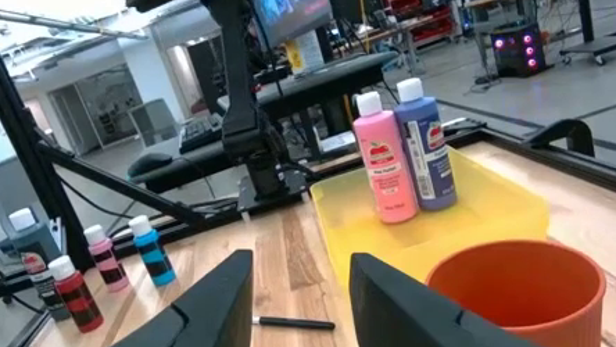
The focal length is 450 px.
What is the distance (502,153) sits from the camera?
0.702 metres

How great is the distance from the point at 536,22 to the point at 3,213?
15.964 ft

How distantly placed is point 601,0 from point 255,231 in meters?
6.128

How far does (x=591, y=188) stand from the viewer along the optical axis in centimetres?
53.0

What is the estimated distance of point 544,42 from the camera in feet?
15.632

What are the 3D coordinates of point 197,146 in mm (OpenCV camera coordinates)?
(-304, -74, 1218)

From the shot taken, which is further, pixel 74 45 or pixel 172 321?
pixel 74 45

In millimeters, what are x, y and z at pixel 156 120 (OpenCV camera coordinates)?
(-1442, -505, 4171)

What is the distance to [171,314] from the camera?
0.223 feet

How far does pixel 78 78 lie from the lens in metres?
4.416

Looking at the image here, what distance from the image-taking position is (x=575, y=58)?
4752mm

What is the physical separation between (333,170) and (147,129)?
3735 mm

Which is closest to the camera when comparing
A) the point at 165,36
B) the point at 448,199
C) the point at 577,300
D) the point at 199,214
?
the point at 577,300

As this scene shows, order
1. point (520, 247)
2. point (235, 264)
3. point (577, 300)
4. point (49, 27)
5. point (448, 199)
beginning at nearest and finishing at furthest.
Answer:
point (235, 264) → point (577, 300) → point (520, 247) → point (448, 199) → point (49, 27)

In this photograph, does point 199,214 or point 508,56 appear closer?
point 199,214

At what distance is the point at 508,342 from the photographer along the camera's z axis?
0.066 meters

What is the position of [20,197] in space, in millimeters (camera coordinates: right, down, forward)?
(-1925, 159, 2822)

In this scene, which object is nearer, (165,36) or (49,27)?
(49,27)

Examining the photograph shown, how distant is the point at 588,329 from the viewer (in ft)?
0.681

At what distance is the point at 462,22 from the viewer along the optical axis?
5827 mm

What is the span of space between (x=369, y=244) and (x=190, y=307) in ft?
1.608

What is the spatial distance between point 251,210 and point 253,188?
0.048 m

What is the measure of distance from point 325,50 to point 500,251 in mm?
1105
